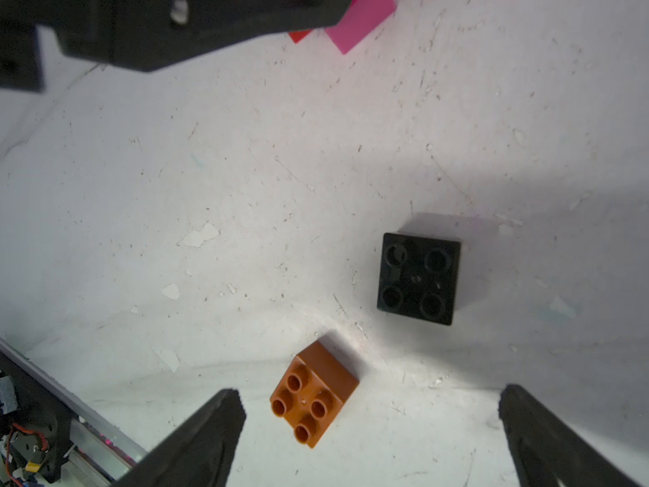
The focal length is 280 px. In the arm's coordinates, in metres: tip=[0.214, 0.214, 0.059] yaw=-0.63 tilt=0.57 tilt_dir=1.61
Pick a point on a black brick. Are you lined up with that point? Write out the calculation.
Black brick: at (419, 278)
Going straight down, the gripper lands at: (402, 352)
Error right in the image ≈ 0.012 m
Error up in the image ≈ 0.038 m
Image right, in the arm's axes = (cos(yaw), sin(yaw)) = (cos(-0.63), sin(-0.63)) = (0.808, -0.589)
Image up, in the arm's axes = (-sin(yaw), cos(yaw)) = (0.589, 0.808)
Move = error right × image right + error up × image up = 0.012 × (0.808, -0.589) + 0.038 × (0.589, 0.808) = (0.032, 0.024) m
Target = tip + move = (0.214, 0.214) + (0.032, 0.024) = (0.246, 0.238) m
Length of the move = √(0.032² + 0.024²) = 0.040 m
Lined up (within 0.02 m)? 0.040 ≥ 0.02, so no
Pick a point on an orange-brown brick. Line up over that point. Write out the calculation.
Orange-brown brick: at (313, 395)
Going straight down, the gripper lands at: (402, 352)
Error right in the image ≈ -0.039 m
Error up in the image ≈ -0.018 m
Image right, in the arm's axes = (cos(yaw), sin(yaw)) = (cos(-0.63), sin(-0.63)) = (0.808, -0.589)
Image up, in the arm's axes = (-sin(yaw), cos(yaw)) = (0.589, 0.808)
Move = error right × image right + error up × image up = -0.039 × (0.808, -0.589) + (-0.018) × (0.589, 0.808) = (-0.042, 0.008) m
Target = tip + move = (0.214, 0.214) + (-0.042, 0.008) = (0.172, 0.222) m
Length of the move = √((-0.042)² + 0.008²) = 0.043 m
Lined up before moving (within 0.02 m)? 0.043 ≥ 0.02, so no
